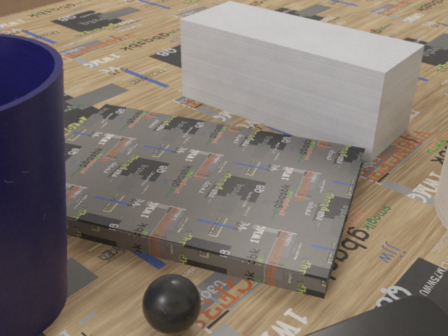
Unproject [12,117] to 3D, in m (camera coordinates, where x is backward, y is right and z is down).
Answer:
(-0.188, -0.069, -0.017)

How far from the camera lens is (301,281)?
0.27 meters

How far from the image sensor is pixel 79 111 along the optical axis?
43.9 cm

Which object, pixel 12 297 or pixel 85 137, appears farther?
pixel 85 137

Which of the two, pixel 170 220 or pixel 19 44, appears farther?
pixel 170 220

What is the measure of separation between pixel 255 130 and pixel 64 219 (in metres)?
0.18

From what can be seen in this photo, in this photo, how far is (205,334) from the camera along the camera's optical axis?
253 millimetres

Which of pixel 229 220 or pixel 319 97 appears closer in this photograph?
pixel 229 220

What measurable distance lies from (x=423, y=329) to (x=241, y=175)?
138mm

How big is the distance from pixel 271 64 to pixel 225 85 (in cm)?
4.8

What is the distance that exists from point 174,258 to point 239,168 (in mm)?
80

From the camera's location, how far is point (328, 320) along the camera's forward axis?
0.855 feet

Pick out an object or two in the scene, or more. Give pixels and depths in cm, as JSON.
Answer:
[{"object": "block", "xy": [301, 75], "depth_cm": 38.3}]

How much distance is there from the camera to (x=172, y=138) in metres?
0.38

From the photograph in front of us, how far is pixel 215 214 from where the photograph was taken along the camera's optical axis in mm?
308

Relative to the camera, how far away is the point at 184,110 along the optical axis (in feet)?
1.45

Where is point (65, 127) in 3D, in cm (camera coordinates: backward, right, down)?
(-41.8, -11.6, -3.0)

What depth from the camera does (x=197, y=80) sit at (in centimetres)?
44.6
